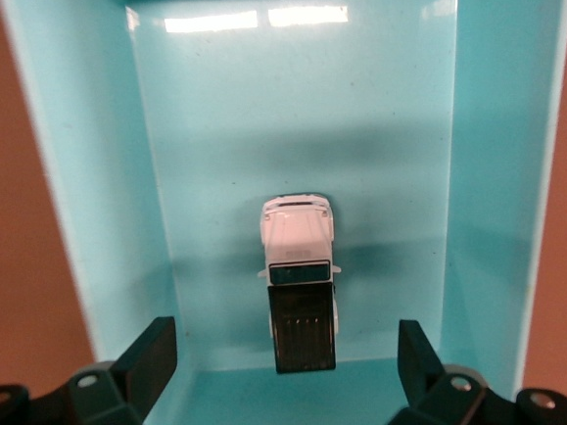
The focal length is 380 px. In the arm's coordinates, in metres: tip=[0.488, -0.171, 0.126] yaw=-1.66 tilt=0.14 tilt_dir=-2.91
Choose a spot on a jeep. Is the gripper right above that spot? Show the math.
Jeep: pixel (296, 239)
Spot straight below the gripper: (291, 245)
Gap right in the picture ≈ 0.004 m
Gap up in the picture ≈ 0.003 m
Picture right, in the arm's axes = (cos(yaw), sin(yaw)) = (cos(-1.66), sin(-1.66)) = (-0.089, -0.996)
Picture up, in the arm's axes = (-sin(yaw), cos(yaw)) = (0.996, -0.089)
Move = gap right × picture right + gap up × picture up = 0.004 × (-0.089, -0.996) + 0.003 × (0.996, -0.089) = (0.003, -0.004) m
Target = tip + move = (0.488, -0.171) + (0.003, -0.004) = (0.491, -0.175) m
Distance to move = √(0.003² + (-0.004)²) = 0.005 m
Lined up (within 0.02 m)? 0.005 < 0.02, so yes
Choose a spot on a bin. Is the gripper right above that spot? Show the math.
Bin: pixel (495, 151)
Spot straight below the gripper: (291, 245)
Gap right in the picture ≈ 0.123 m
Gap up in the picture ≈ 0.064 m
Picture right, in the arm's axes = (cos(yaw), sin(yaw)) = (cos(-1.66), sin(-1.66)) = (-0.089, -0.996)
Picture up, in the arm's axes = (-sin(yaw), cos(yaw)) = (0.996, -0.089)
Move = gap right × picture right + gap up × picture up = 0.123 × (-0.089, -0.996) + 0.064 × (0.996, -0.089) = (0.053, -0.128) m
Target = tip + move = (0.488, -0.171) + (0.053, -0.128) = (0.541, -0.299) m
Distance to move = √(0.053² + (-0.128)²) = 0.139 m
Lined up (within 0.02 m)? 0.139 ≥ 0.02, so no
